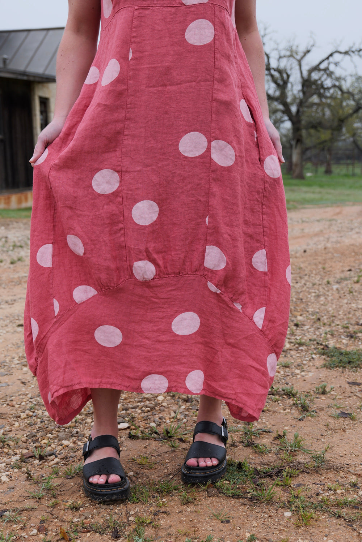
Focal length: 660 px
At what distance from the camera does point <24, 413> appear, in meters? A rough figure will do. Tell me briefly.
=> Maybe 2.1 m.
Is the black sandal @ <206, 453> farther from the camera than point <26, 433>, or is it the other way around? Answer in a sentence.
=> That would be point <26, 433>.
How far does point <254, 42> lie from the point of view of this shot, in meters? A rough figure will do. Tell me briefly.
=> Looks like 1.8 m.
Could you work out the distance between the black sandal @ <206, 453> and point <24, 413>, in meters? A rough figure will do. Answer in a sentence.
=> I get 0.7 m.
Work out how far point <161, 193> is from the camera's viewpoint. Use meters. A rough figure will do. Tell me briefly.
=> Depth: 1.6 m.
